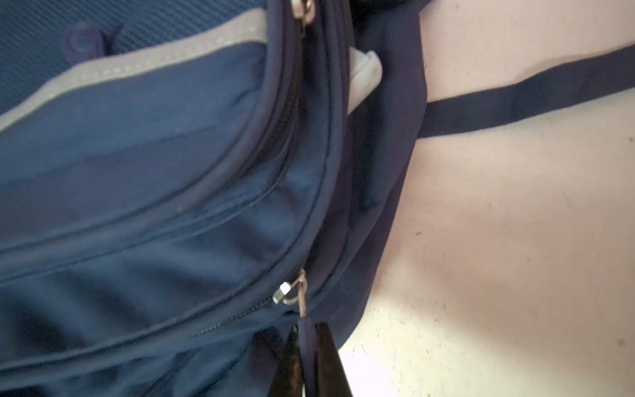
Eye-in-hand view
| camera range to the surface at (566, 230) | 13.8 cm |
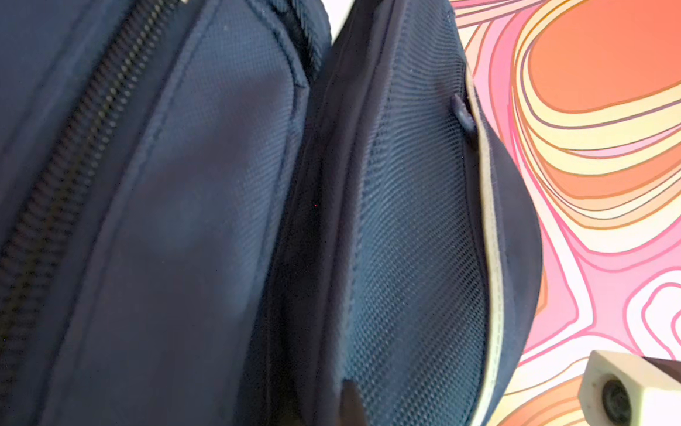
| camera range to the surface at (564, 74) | 60.4 cm |
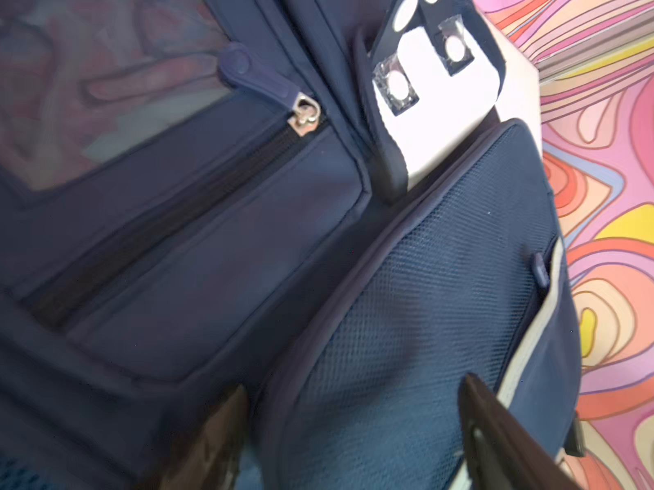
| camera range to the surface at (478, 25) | 19.2 cm |
